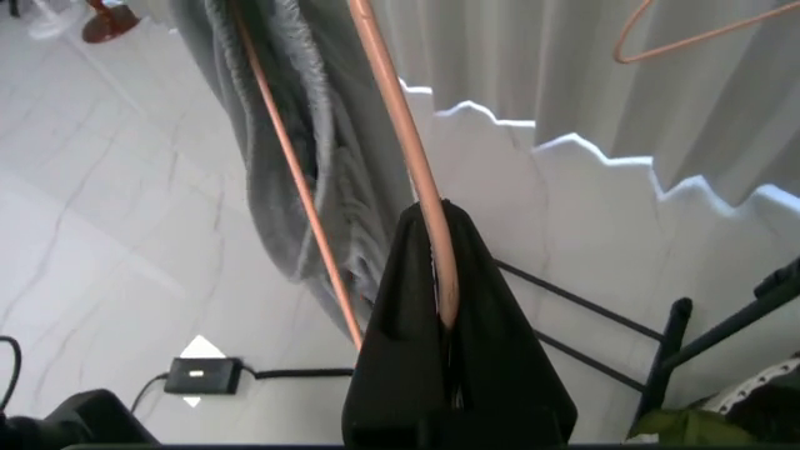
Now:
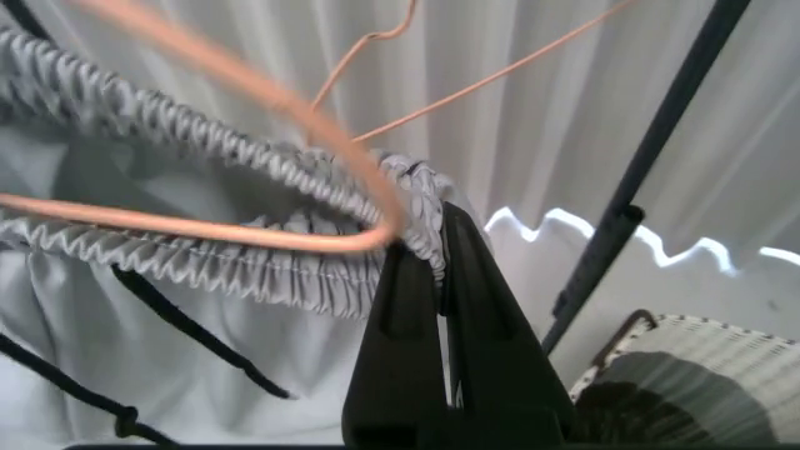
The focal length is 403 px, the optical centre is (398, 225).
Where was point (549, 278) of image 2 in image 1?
[739, 266]
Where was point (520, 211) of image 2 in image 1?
[723, 186]
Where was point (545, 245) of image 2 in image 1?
[744, 230]
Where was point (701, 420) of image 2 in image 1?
out of view
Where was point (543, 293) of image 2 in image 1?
[726, 279]
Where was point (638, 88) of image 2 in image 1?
out of view
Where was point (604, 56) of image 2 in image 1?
out of view
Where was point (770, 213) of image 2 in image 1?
out of view
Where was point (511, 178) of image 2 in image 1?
[726, 145]
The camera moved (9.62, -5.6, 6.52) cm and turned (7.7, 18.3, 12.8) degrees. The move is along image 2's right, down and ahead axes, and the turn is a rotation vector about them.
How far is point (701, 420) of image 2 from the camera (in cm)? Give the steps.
In image 1: out of view, so can't triangulate
Estimated depth ~ 78.2 cm
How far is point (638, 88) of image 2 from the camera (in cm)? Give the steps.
In image 1: out of view, so can't triangulate
Estimated depth ~ 91.0 cm
